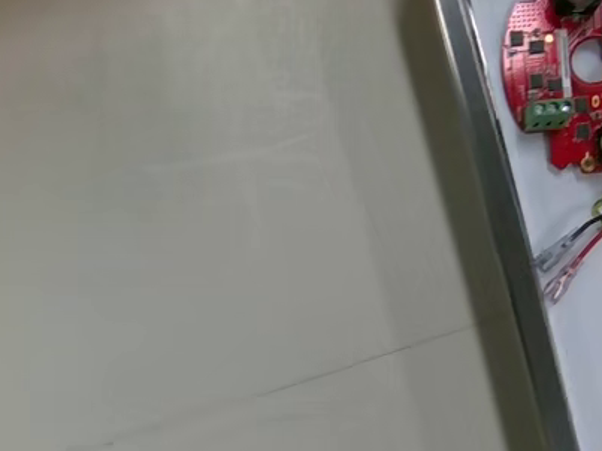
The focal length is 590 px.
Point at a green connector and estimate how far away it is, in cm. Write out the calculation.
Pixel: (541, 114)
Endpoints: (524, 117), (573, 114)
Apparent size = √((573 − 524)² + (117 − 114)²) = 49 px
Physical size ≈ 2.0 cm
Depth = focal length × physical size ÷ apparent size = 590 × 2.0 ÷ 49 = 24.1 cm
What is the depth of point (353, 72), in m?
0.241
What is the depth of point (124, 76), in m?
0.227
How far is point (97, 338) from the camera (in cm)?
23.0
